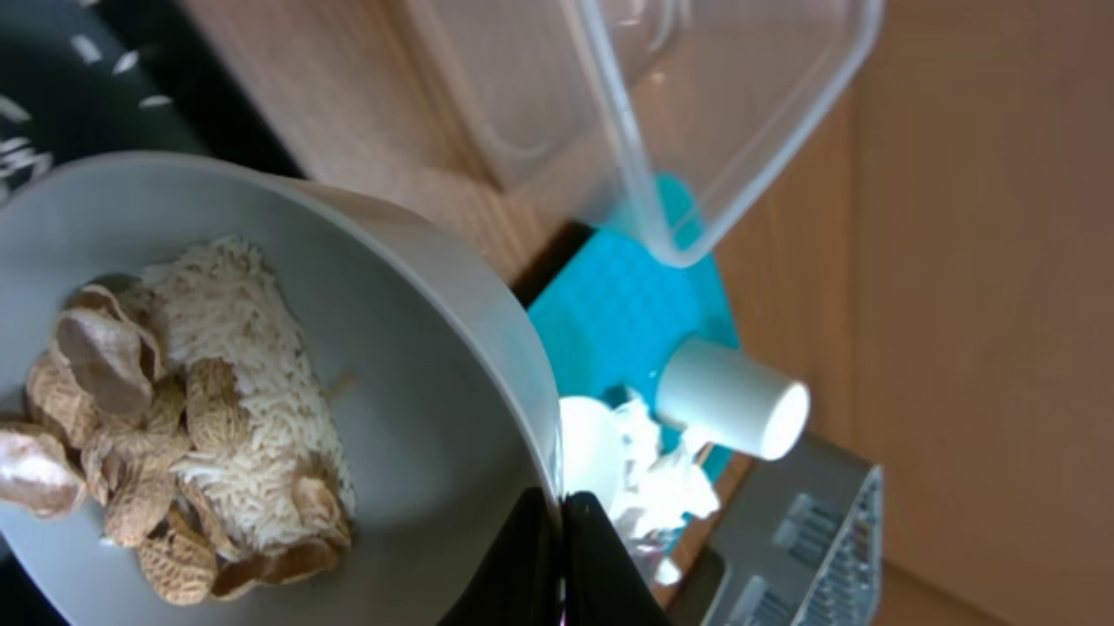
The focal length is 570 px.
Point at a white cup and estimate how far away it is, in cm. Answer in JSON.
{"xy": [728, 399], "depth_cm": 38.1}
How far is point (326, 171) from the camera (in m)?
0.202
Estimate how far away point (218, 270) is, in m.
0.109
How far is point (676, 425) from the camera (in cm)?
41.3
